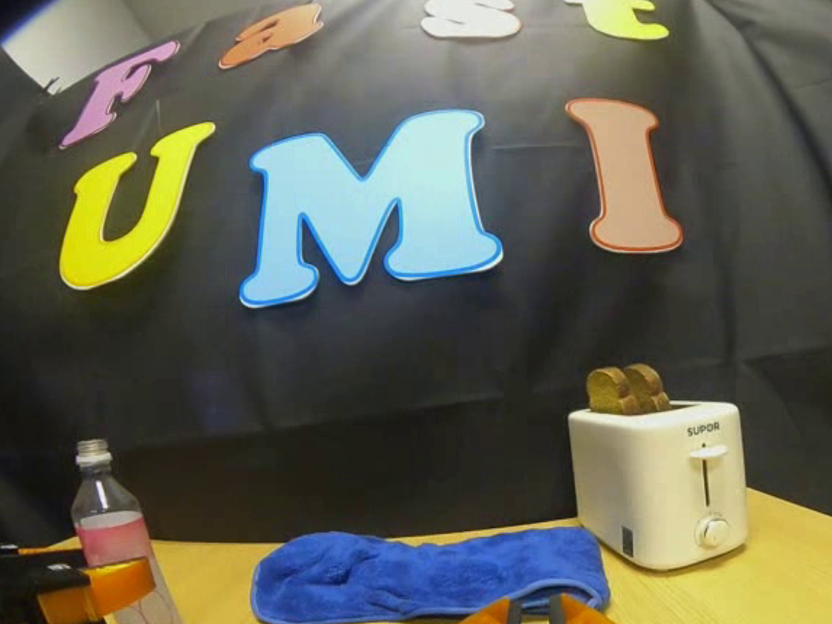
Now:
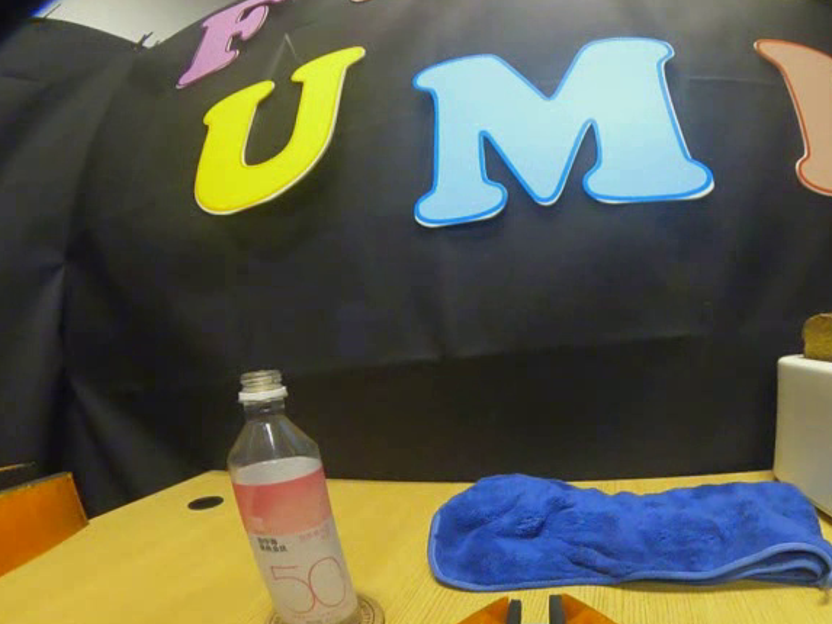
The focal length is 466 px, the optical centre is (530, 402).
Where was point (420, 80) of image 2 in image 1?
[256, 160]
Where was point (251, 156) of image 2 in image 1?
[108, 231]
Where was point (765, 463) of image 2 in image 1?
[570, 511]
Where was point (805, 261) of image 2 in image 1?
[595, 319]
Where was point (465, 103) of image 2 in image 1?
[289, 185]
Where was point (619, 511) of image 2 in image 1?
[414, 559]
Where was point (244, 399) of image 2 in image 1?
[80, 462]
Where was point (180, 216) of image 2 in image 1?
[48, 286]
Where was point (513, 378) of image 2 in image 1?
[325, 444]
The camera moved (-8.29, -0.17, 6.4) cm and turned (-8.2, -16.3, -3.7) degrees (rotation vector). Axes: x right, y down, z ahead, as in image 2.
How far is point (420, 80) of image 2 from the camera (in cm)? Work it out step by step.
In image 1: (256, 160)
Lens distortion: too large to triangulate
Estimated depth ≈ 54.4 cm
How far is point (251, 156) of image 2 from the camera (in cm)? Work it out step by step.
In image 1: (108, 231)
Lens distortion: too large to triangulate
Estimated depth ≈ 54.6 cm
